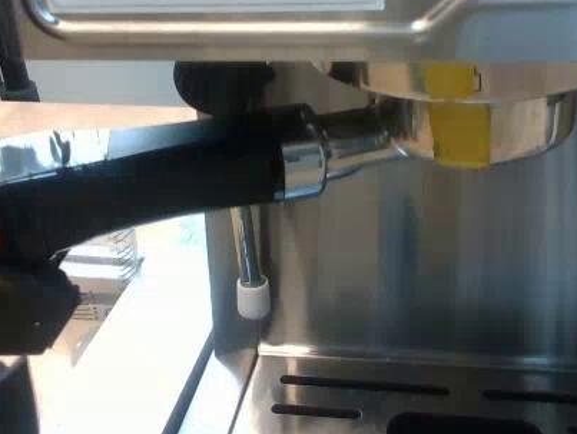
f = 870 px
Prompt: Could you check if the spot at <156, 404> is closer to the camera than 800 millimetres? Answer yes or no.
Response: yes

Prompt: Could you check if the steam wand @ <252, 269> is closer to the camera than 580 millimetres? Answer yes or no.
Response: yes

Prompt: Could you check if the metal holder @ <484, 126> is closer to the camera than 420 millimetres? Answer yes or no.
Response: yes

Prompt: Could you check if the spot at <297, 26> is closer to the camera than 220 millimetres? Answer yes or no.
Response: yes

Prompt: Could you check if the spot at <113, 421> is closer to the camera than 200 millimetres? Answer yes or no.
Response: no

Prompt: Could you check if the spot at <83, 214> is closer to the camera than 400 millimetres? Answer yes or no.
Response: yes

